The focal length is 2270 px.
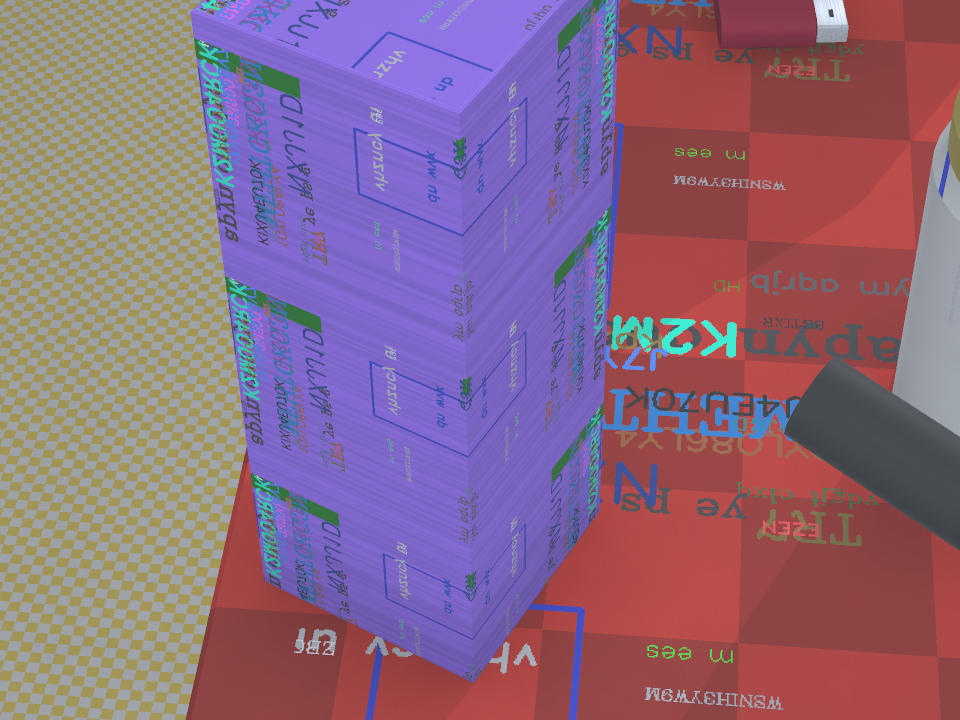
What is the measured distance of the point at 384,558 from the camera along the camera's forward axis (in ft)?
2.020

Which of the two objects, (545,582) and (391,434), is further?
(545,582)

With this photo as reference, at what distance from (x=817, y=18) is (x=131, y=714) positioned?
2.950 feet

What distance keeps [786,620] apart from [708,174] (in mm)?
192

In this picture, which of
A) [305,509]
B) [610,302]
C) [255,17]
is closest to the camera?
[255,17]

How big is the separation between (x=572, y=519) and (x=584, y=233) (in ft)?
0.364

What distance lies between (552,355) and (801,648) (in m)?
0.121

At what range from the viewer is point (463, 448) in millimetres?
563

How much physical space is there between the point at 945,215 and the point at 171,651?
1071mm

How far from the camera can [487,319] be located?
1.777 ft

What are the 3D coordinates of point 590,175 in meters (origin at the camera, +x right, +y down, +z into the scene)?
(0.028, -0.046, 0.566)

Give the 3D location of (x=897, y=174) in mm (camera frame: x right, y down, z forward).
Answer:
(143, -64, 779)

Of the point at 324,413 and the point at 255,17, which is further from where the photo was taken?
the point at 324,413

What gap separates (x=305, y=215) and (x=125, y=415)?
124.2cm

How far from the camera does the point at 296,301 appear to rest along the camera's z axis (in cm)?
56.0

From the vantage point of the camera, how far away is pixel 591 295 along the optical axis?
1.965ft

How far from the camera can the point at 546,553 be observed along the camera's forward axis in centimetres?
64.6

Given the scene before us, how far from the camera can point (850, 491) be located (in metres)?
0.680

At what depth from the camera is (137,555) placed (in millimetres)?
1657

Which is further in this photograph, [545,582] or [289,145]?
[545,582]

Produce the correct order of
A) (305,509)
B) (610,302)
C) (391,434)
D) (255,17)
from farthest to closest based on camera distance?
(610,302) → (305,509) → (391,434) → (255,17)

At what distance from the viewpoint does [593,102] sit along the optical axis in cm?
54.9

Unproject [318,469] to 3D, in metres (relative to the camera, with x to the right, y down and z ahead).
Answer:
(-0.043, 0.029, 0.604)
